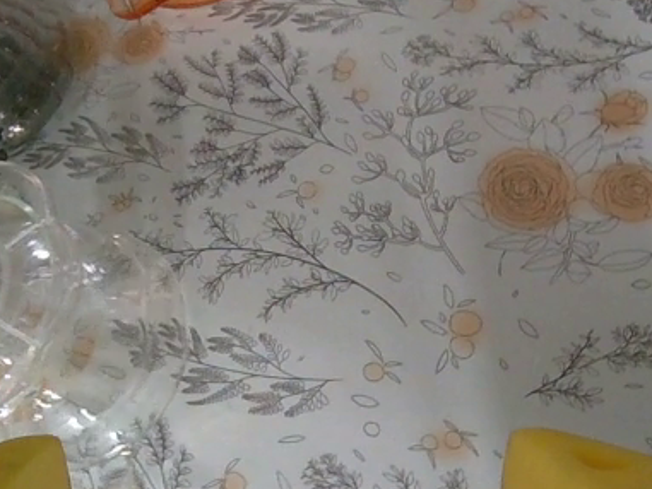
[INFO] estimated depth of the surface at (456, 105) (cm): 31.6
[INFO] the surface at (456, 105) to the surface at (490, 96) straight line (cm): 1.6
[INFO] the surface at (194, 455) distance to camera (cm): 28.5
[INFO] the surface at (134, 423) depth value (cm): 29.4
